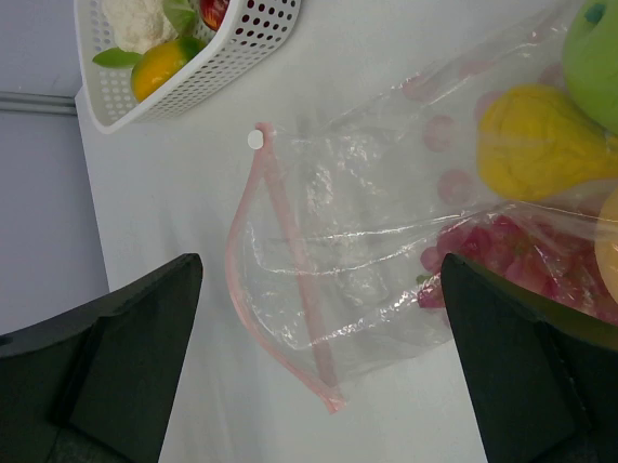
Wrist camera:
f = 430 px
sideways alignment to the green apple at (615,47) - 11.8 centimeters to the right.
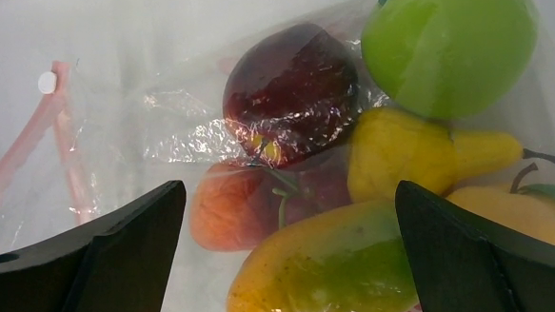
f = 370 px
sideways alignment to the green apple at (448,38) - 6.8 centimeters to the right.
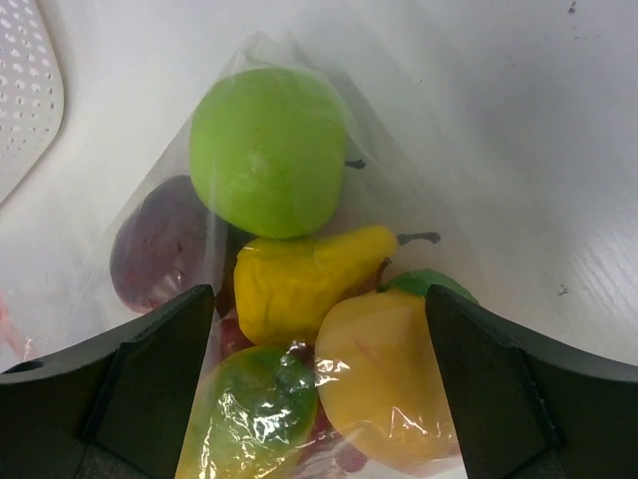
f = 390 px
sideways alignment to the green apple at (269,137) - 1.9 centimeters to the left.
